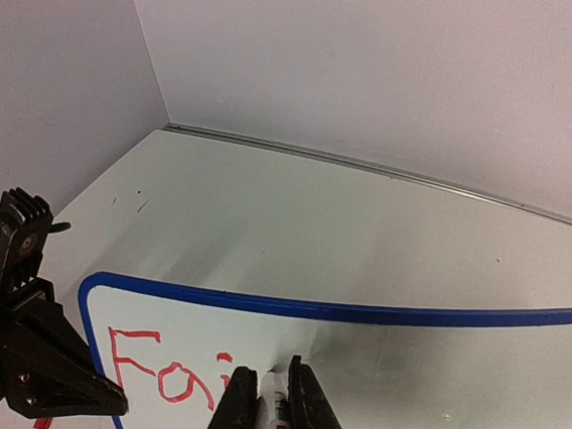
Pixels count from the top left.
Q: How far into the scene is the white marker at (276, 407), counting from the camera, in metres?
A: 0.077 m
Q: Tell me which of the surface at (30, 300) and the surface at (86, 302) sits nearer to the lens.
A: The surface at (86, 302)
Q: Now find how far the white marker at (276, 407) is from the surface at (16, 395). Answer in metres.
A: 0.189 m
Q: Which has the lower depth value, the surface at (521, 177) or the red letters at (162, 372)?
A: The red letters at (162, 372)
